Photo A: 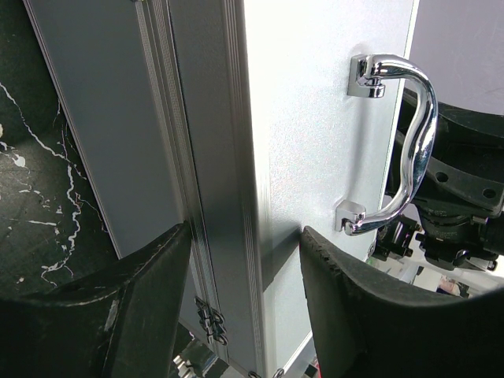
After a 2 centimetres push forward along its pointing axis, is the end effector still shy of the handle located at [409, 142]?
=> Yes.
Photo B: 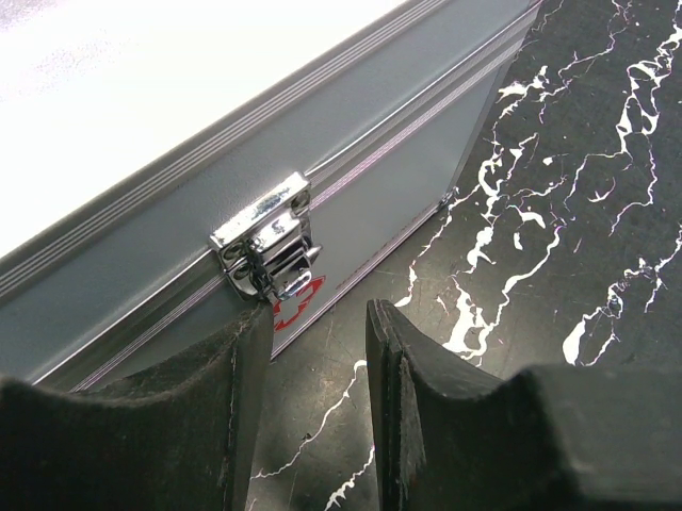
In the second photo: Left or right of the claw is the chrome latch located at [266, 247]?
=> left
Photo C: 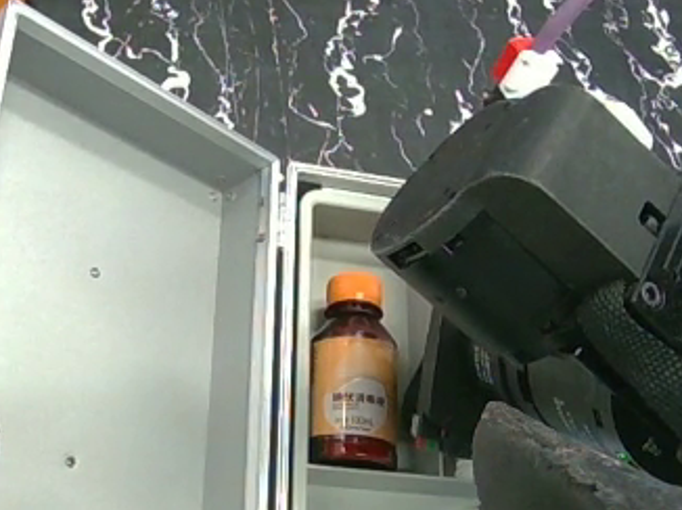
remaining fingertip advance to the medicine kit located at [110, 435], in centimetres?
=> 10.5
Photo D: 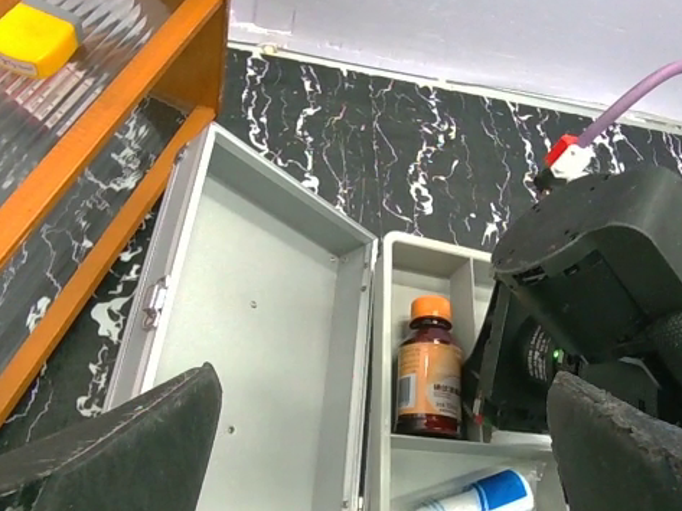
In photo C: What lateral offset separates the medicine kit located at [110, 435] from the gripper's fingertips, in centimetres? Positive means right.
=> -5.5
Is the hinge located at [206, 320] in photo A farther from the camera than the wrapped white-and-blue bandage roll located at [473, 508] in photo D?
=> No.
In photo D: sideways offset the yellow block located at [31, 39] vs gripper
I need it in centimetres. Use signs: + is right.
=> -23.1
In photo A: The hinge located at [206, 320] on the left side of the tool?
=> Yes.
